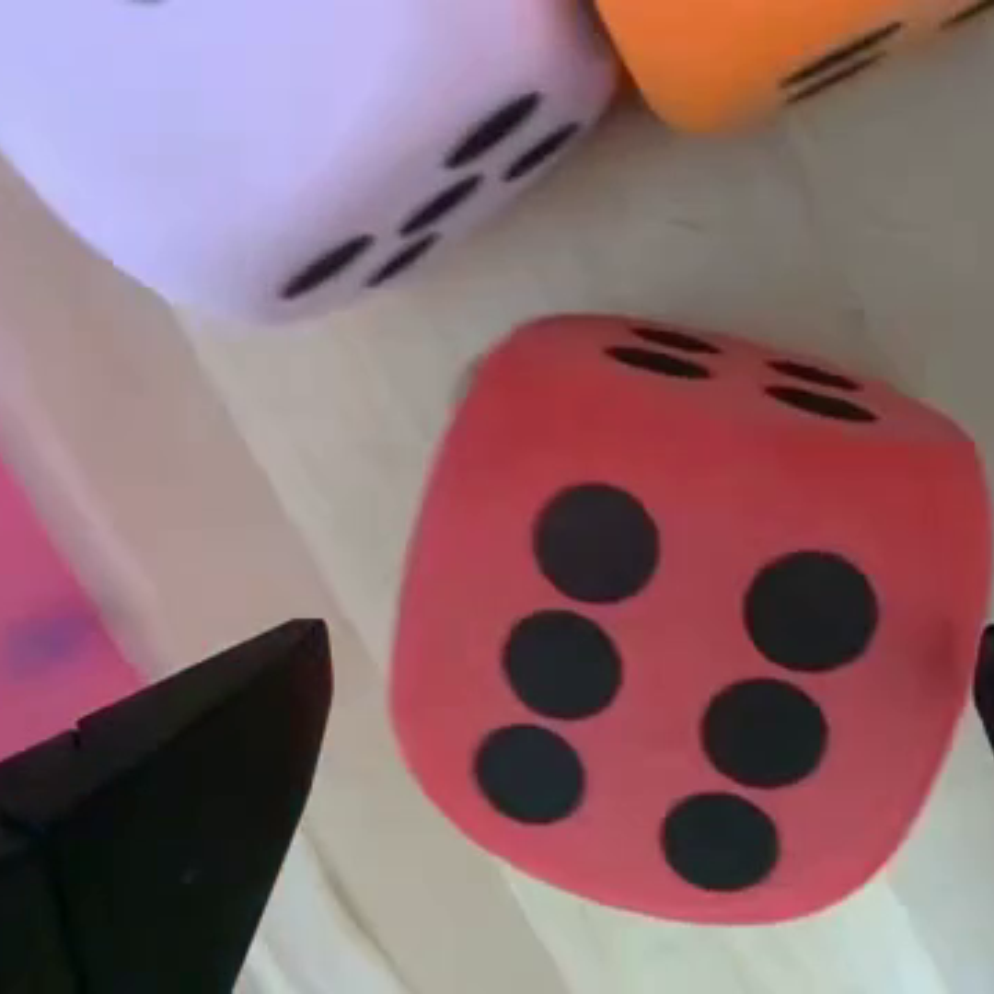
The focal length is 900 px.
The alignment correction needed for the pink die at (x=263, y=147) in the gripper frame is 0.054 metres left and 0.060 metres up.
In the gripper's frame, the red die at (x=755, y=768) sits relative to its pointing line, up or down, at 0.029 metres down.
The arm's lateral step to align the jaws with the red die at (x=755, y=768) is 0.019 metres right.
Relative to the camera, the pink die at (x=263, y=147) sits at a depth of 0.131 metres.
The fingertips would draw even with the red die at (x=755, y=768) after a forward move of 0.018 metres.
